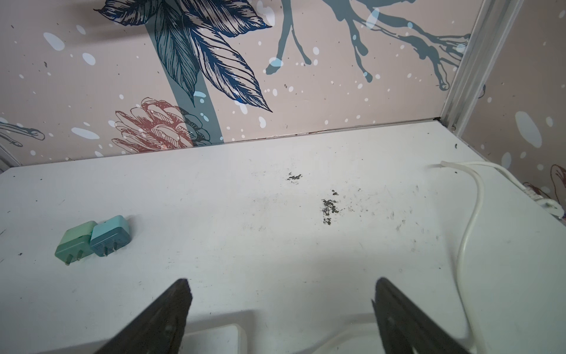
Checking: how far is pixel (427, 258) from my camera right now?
About 23.7 cm

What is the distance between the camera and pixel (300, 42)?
About 41.1 cm

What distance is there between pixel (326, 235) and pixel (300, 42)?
About 36.1 cm

